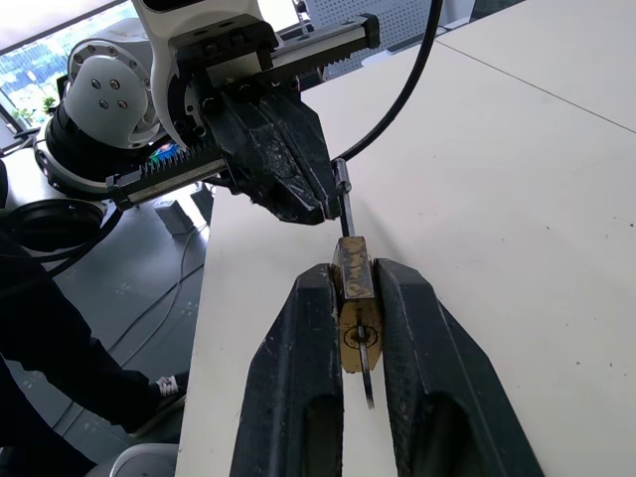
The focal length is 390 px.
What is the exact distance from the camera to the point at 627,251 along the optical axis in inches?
9.08

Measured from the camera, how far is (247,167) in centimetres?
12.4

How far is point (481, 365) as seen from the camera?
2.53 inches

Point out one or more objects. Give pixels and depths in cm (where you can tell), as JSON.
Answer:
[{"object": "small silvery key", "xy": [345, 204]}, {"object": "small golden-brass padlock", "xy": [357, 299], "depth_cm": 8.4}]

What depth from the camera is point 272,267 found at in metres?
0.335

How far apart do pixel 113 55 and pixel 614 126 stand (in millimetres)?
376

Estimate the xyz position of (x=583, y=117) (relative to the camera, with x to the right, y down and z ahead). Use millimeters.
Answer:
(245, -109, 347)

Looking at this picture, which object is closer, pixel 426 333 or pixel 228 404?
pixel 426 333

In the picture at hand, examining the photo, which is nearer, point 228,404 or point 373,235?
point 228,404

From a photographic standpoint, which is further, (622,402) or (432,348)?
(622,402)

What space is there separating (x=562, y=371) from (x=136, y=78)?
10.31 inches

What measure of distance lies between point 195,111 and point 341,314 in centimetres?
10.8

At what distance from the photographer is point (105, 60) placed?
19.4cm

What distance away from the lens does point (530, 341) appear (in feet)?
0.688

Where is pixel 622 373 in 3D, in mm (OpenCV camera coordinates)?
(148, 64, 183)

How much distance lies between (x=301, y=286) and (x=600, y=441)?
0.567 ft

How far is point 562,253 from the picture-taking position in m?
0.245

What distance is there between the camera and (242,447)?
0.057 metres
